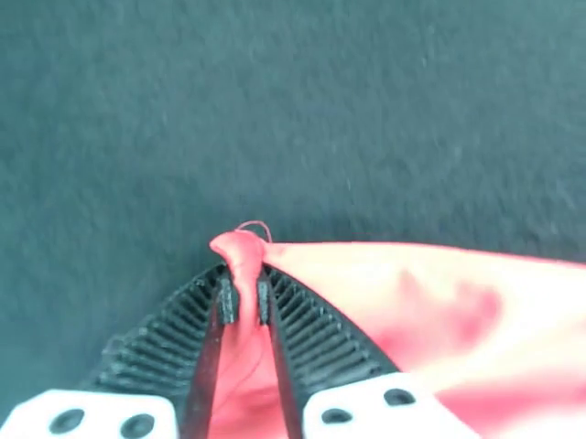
Now find how far the red shirt seen at (412, 293) is from pixel (299, 352).
approximately 0.059 m
Could you estimate how far pixel (319, 106) is from the camera?
approximately 0.135 m
Which of pixel (312, 298) or the red shirt seen at (412, 293) is the shorter distance from the camera?
pixel (312, 298)
